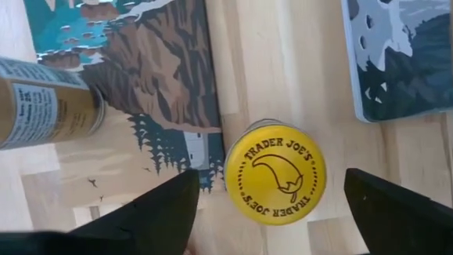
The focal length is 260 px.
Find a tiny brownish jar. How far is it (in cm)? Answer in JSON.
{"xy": [52, 107], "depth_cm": 16.8}
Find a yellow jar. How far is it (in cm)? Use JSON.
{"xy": [275, 162], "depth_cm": 12.2}
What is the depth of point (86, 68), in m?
0.223
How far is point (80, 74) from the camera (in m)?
0.222
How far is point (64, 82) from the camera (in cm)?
18.4
